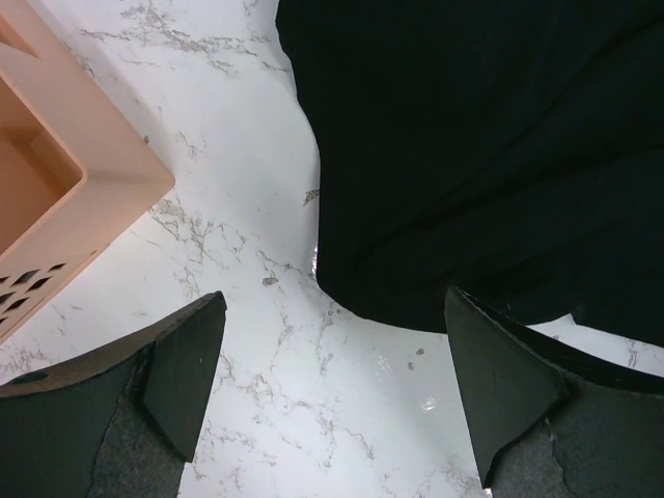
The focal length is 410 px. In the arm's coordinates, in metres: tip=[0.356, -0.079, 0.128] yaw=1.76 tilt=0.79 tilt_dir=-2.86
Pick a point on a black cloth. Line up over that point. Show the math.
Black cloth: pixel (490, 132)
Where the gripper would land: (350, 265)
Offset right in the image: about 0.079 m
Offset up in the image: about 0.077 m
Image right, in the arm's axes = (cos(yaw), sin(yaw)) = (cos(1.76), sin(1.76)) = (-0.188, 0.982)
Image up, in the arm's axes = (-sin(yaw), cos(yaw)) = (-0.982, -0.188)
Move = offset right * image right + offset up * image up = 0.079 * (-0.188, 0.982) + 0.077 * (-0.982, -0.188) = (-0.090, 0.063) m
Target = tip + move = (0.356, -0.079) + (-0.090, 0.063) = (0.266, -0.016) m
Distance to move = sqrt((-0.090)^2 + 0.063^2) = 0.110 m
Lined up to begin with (within 0.02 m)? 0.110 >= 0.02, so no
